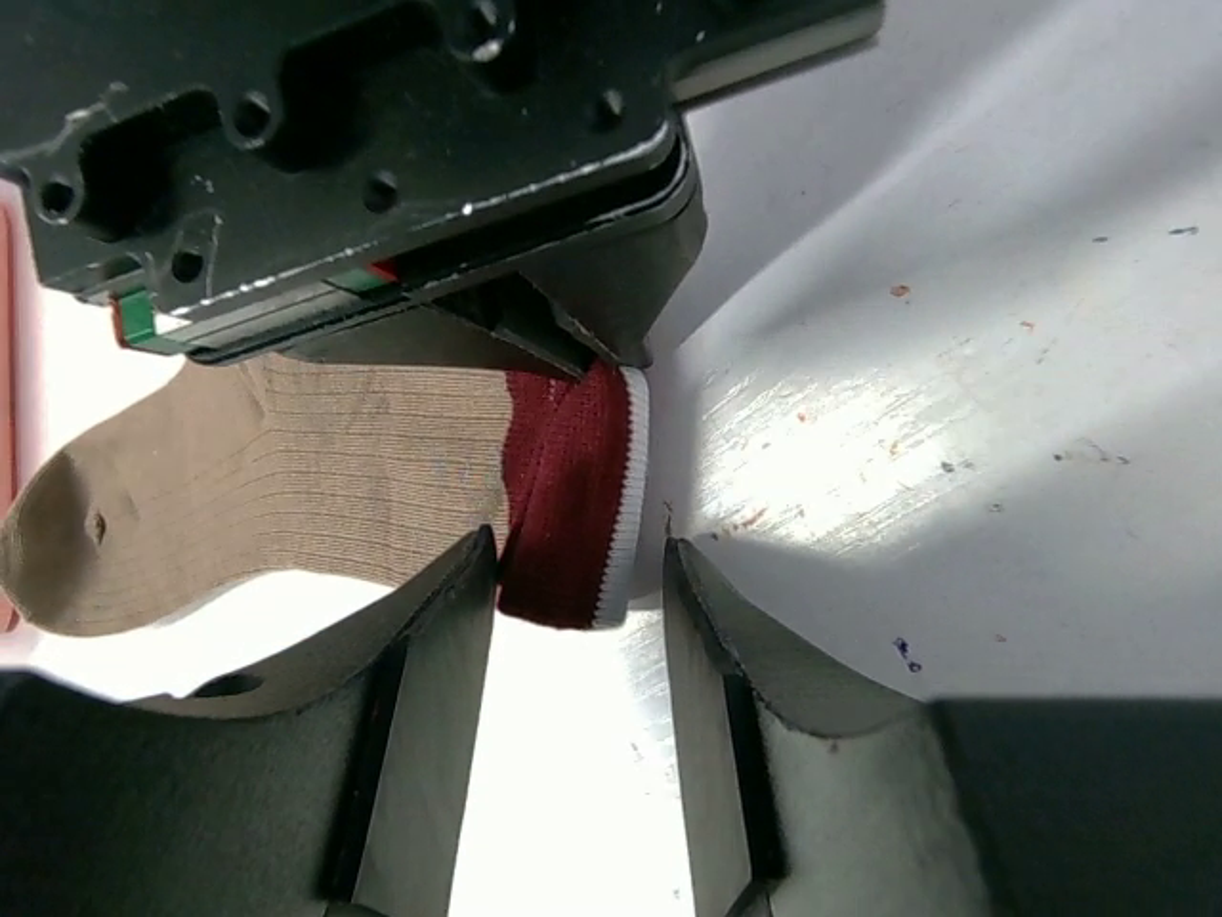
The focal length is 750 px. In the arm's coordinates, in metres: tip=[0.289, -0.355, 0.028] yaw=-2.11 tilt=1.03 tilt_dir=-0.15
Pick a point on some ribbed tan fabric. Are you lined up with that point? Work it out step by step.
Ribbed tan fabric: pixel (264, 463)
Where the gripper would land if lowered straight down: (578, 552)
Offset right in the picture ≈ -0.123 m
Offset up in the picture ≈ 0.020 m
Picture right, in the arm's axes = (cos(yaw), sin(yaw)) = (cos(-2.11), sin(-2.11)) = (-0.513, -0.858)
Picture up, in the arm's axes = (-sin(yaw), cos(yaw)) = (0.858, -0.513)
Move = offset right × picture right + offset up × picture up = -0.123 × (-0.513, -0.858) + 0.020 × (0.858, -0.513) = (0.080, 0.095) m
New position = tip + move = (0.289, -0.355) + (0.080, 0.095) = (0.369, -0.260) m
Length of the move = √(0.080² + 0.095²) = 0.124 m
Lined up (within 0.02 m)? 0.124 ≥ 0.02, so no
